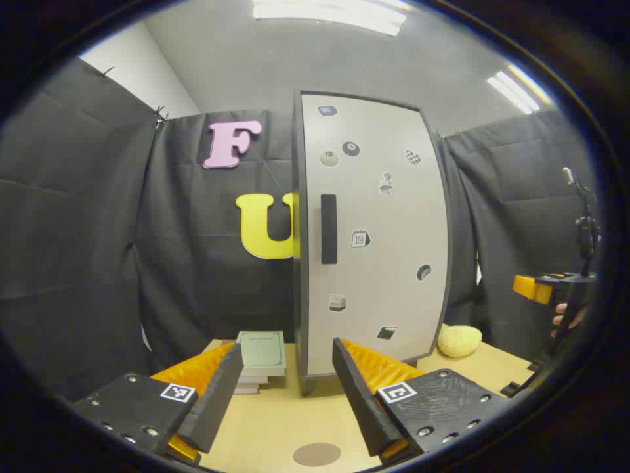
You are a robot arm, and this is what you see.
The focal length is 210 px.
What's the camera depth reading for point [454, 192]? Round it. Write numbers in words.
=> One hundred six centimetres.
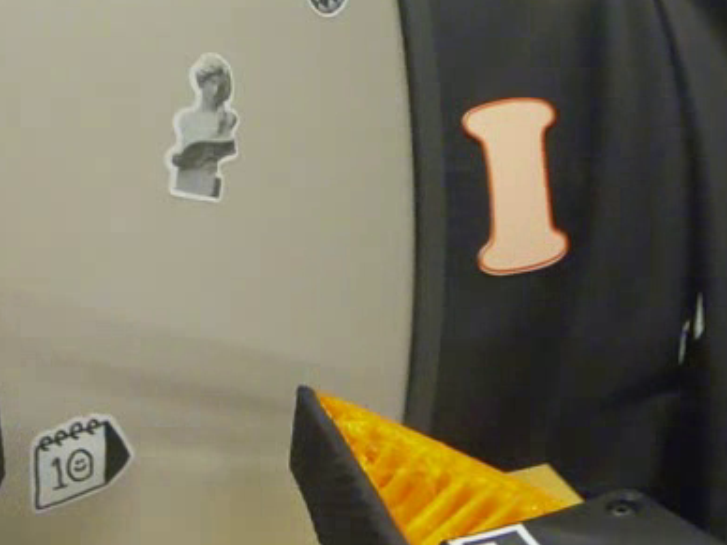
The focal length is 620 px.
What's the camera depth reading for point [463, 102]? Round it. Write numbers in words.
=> Ninety-three centimetres.
